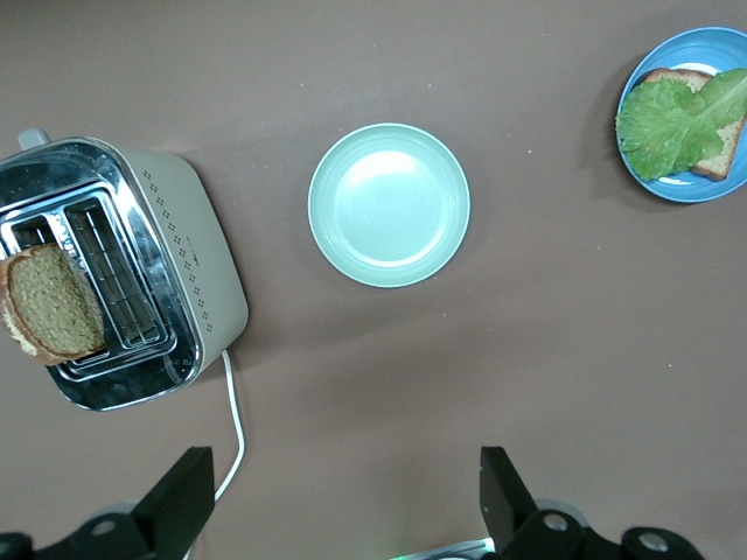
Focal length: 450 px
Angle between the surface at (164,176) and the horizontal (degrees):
89
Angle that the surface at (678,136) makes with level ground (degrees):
9
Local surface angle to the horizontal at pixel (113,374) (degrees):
5
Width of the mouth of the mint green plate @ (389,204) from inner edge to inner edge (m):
0.185
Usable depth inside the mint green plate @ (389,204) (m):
0.015
